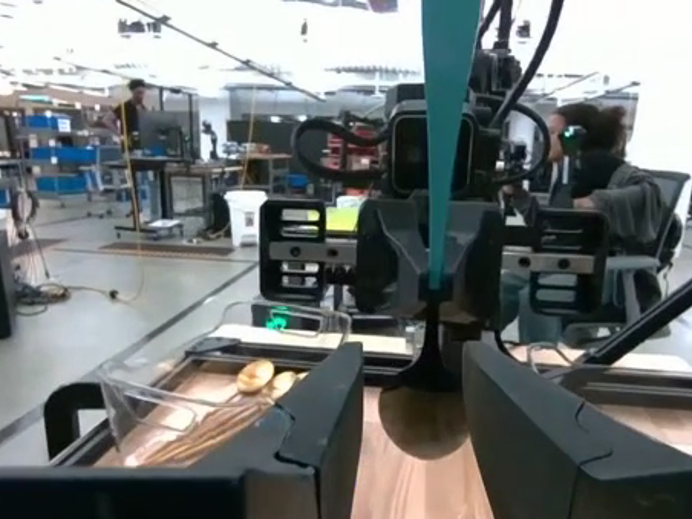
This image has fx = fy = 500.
Depth aside, aligning with the teal handle at pixel [449, 89] needs a move of 0.6 inches to the right and 2.3 inches up.
Along where the gripper points, the separation between its tips and the teal handle at pixel [449, 89] is 3.2 inches.
